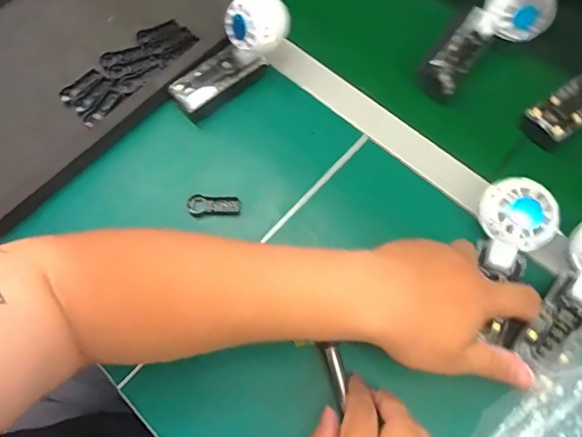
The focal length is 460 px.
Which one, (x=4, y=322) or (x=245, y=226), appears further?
(x=245, y=226)

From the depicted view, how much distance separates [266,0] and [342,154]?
0.593ft

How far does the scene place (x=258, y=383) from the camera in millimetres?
420

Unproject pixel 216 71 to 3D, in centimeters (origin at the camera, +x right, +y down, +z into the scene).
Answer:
(-8.3, -16.5, 49.9)

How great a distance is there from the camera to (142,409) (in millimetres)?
417

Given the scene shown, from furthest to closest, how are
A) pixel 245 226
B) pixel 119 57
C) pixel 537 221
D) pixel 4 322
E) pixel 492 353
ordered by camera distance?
pixel 119 57 > pixel 245 226 > pixel 537 221 > pixel 492 353 > pixel 4 322

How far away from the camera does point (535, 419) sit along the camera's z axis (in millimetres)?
342

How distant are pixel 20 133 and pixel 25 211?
0.097 metres

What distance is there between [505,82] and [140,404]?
54.5cm

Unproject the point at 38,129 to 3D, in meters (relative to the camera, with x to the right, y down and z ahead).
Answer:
(-0.281, -0.099, 0.494)

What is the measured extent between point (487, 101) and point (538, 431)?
1.302 ft

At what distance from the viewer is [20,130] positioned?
499 millimetres

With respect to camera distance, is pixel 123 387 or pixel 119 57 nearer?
pixel 123 387

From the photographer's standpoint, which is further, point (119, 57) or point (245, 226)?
point (119, 57)

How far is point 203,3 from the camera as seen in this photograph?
2.420 feet

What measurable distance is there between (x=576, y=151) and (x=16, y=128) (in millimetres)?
640

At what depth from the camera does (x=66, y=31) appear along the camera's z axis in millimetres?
565

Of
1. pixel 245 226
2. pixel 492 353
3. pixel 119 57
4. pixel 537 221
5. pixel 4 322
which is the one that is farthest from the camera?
pixel 119 57

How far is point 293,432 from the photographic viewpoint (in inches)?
15.67

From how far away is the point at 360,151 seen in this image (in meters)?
0.495

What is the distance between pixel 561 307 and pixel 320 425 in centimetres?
22.9

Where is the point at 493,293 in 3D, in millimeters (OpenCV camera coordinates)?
(152, 55, 357)

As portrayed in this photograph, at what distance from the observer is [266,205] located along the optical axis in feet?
1.564
